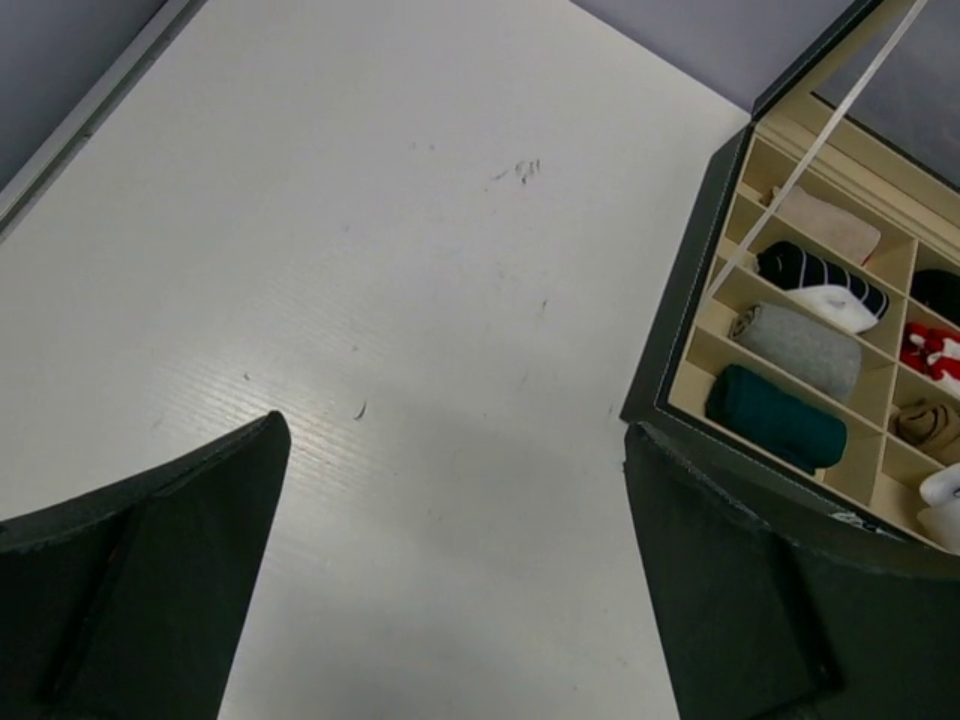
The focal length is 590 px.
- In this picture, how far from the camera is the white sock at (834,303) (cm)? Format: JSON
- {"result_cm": 42}
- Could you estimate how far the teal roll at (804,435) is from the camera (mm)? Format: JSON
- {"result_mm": 381}
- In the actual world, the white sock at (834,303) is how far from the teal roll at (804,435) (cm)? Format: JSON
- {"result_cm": 10}
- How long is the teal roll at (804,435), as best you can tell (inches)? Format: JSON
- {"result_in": 4}
